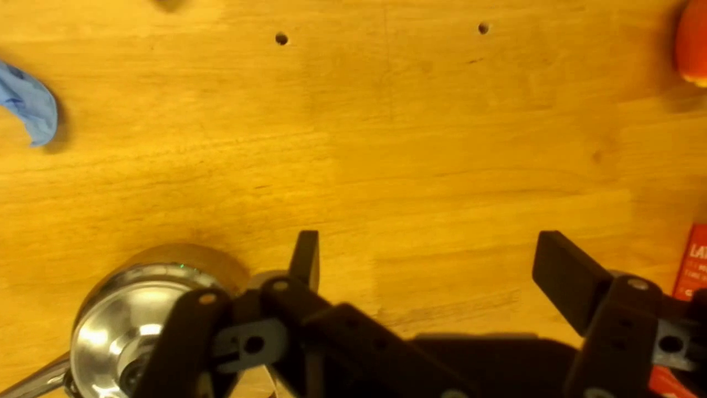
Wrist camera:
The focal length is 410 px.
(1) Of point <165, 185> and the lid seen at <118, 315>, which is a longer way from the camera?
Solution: Point <165, 185>.
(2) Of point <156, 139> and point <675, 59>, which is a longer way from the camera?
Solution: Point <675, 59>.
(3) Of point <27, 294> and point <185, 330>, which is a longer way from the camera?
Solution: Point <27, 294>.
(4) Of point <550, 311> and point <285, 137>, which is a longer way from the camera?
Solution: Point <550, 311>.
